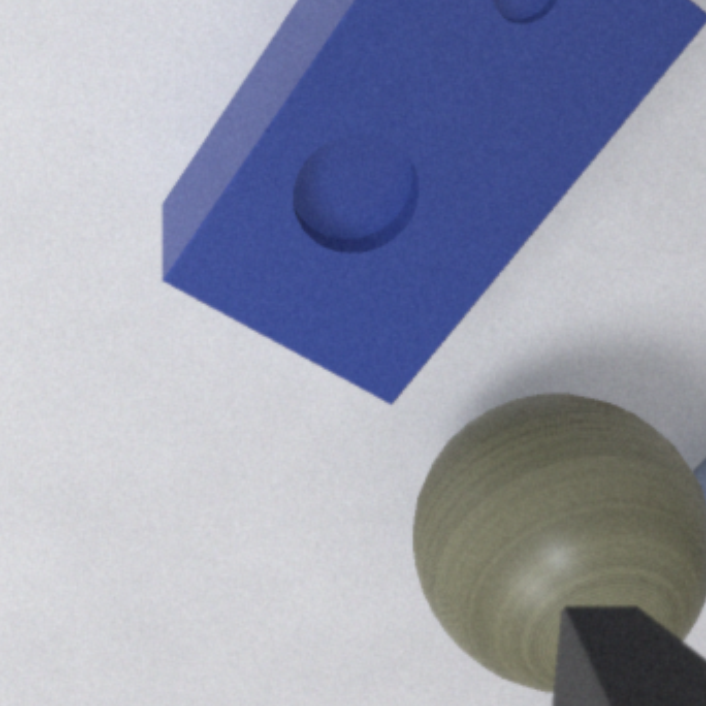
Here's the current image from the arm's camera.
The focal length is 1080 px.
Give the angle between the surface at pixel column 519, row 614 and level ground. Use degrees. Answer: 36
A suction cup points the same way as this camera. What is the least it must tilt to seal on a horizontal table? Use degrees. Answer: 32
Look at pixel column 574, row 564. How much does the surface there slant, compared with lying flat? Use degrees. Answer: 36
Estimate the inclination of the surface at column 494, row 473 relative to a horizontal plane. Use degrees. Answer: 77
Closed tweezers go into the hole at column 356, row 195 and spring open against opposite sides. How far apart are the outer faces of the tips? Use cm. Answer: 2
